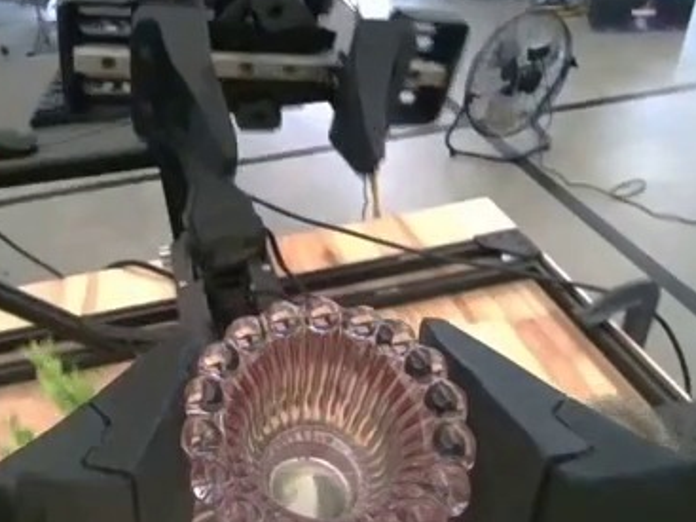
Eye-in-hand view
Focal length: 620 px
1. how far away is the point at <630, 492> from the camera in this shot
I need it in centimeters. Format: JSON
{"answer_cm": 5.8}
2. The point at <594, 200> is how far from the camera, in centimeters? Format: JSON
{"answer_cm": 254.2}
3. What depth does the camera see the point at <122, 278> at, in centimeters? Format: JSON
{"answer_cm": 78.5}
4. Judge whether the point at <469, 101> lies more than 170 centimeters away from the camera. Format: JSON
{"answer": true}
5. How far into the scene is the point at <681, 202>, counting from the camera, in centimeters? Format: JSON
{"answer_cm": 251.2}
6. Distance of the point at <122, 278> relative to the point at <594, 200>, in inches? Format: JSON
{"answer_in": 85.1}
